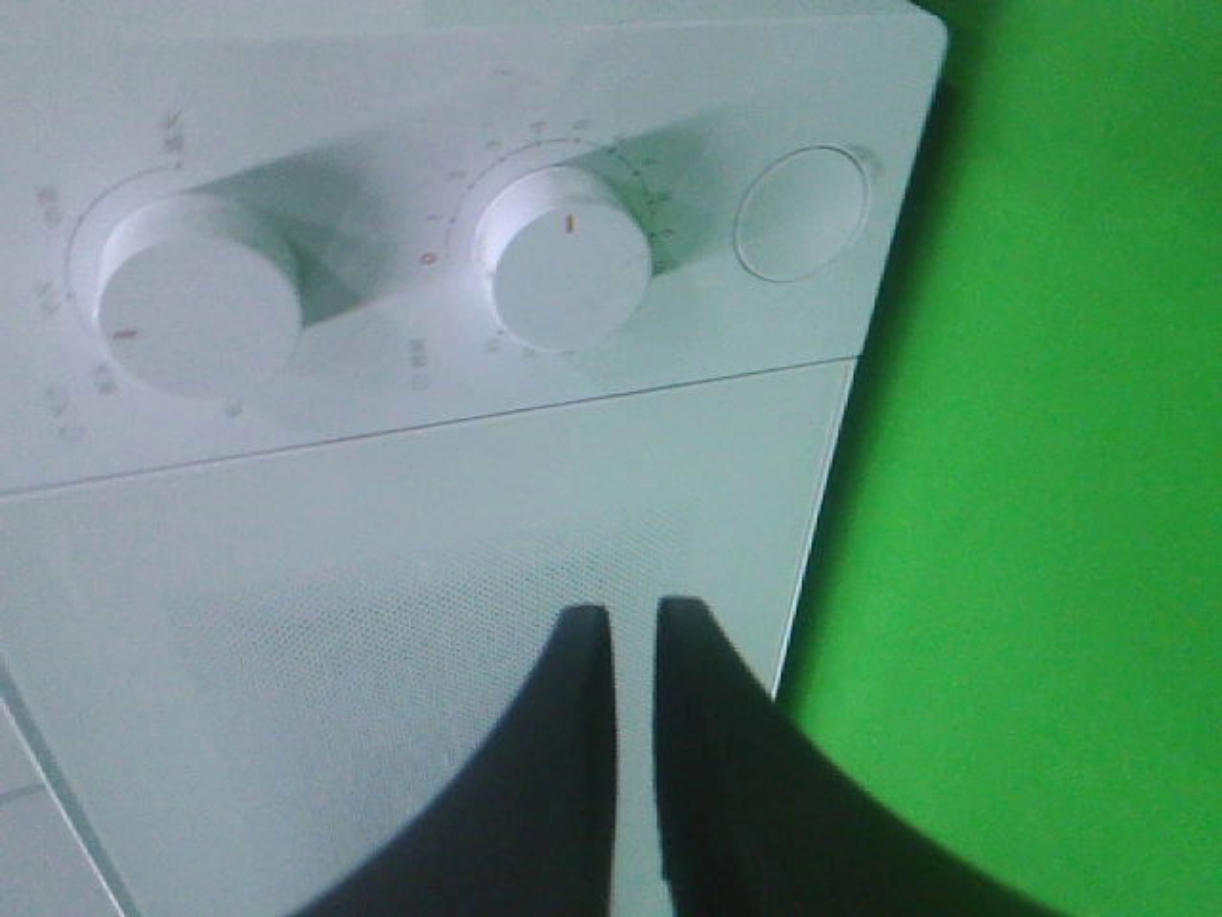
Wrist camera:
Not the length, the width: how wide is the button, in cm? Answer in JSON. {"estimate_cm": 3.4}
